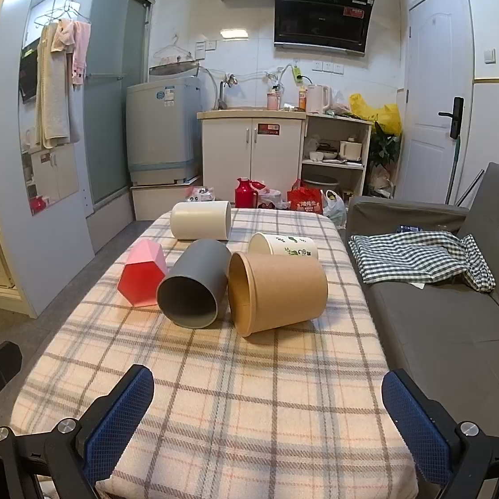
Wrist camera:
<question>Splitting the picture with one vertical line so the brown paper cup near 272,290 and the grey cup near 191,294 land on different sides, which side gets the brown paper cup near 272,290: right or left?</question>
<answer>right</answer>
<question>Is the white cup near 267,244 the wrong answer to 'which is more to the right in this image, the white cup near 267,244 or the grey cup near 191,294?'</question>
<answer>no</answer>
